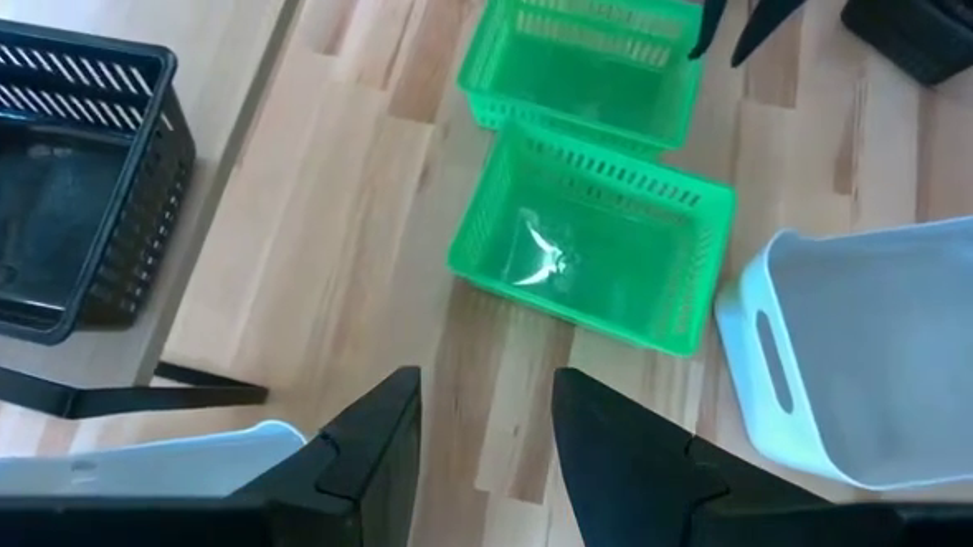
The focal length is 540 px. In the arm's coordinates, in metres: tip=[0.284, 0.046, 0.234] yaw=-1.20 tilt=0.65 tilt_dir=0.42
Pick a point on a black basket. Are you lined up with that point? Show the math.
Black basket: pixel (56, 146)
Going straight down, the gripper lands at: (481, 442)
Offset right in the image ≈ -0.198 m
Offset up in the image ≈ 0.129 m
Image right, in the arm's axes = (cos(yaw), sin(yaw)) = (cos(-1.20), sin(-1.20)) = (0.362, -0.932)
Image up, in the arm's axes = (-sin(yaw), cos(yaw)) = (0.932, 0.362)
Move = offset right × image right + offset up × image up = -0.198 × (0.362, -0.932) + 0.129 × (0.932, 0.362) = (0.049, 0.231) m
Target = tip + move = (0.284, 0.046) + (0.049, 0.231) = (0.333, 0.277) m
Length of the move = √(0.049² + 0.231²) = 0.236 m
Lined up (within 0.02 m)? 0.236 ≥ 0.02, so no
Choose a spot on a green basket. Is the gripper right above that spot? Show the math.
Green basket: pixel (593, 235)
Going straight down, the gripper lands at: (481, 442)
Offset right in the image ≈ 0.085 m
Offset up in the image ≈ 0.143 m
Image right, in the arm's axes = (cos(yaw), sin(yaw)) = (cos(-1.20), sin(-1.20)) = (0.362, -0.932)
Image up, in the arm's axes = (-sin(yaw), cos(yaw)) = (0.932, 0.362)
Move = offset right × image right + offset up × image up = 0.085 × (0.362, -0.932) + 0.143 × (0.932, 0.362) = (0.164, -0.027) m
Target = tip + move = (0.284, 0.046) + (0.164, -0.027) = (0.448, 0.019) m
Length of the move = √(0.164² + (-0.027)²) = 0.166 m
Lined up (within 0.02 m)? 0.166 ≥ 0.02, so no
